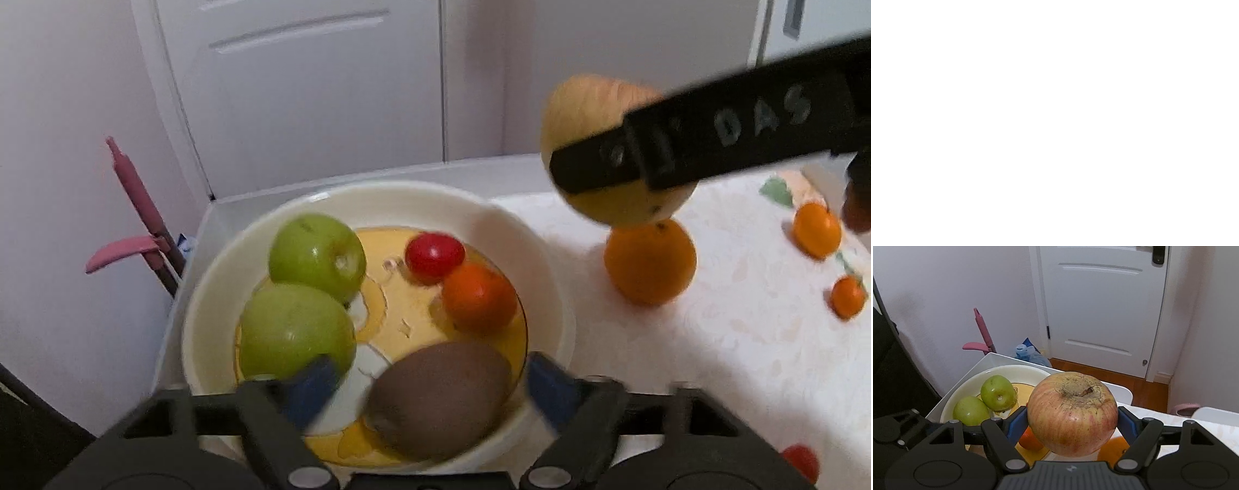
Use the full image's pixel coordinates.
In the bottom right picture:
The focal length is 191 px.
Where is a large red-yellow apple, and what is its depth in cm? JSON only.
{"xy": [1072, 413], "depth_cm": 11.0}
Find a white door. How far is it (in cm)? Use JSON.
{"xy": [1101, 291], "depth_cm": 106.7}
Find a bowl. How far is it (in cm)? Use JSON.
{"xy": [1027, 372], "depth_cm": 31.7}
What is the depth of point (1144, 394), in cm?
126.1
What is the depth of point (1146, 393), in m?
1.264
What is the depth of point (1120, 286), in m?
1.002
